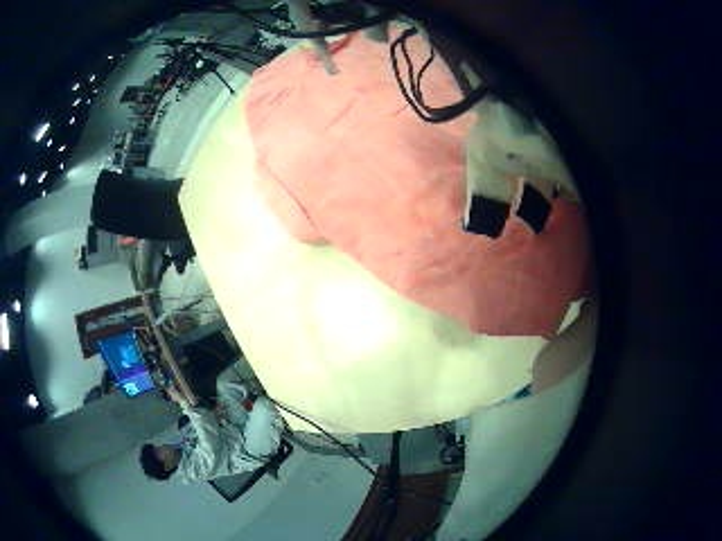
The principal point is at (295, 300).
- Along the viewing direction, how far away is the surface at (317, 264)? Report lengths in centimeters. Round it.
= 23
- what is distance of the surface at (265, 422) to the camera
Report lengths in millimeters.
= 846
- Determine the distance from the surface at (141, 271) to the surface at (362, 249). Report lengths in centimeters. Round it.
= 387
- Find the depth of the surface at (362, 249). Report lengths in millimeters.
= 172
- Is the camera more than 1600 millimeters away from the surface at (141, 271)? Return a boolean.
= true
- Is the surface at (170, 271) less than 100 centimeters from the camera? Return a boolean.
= false
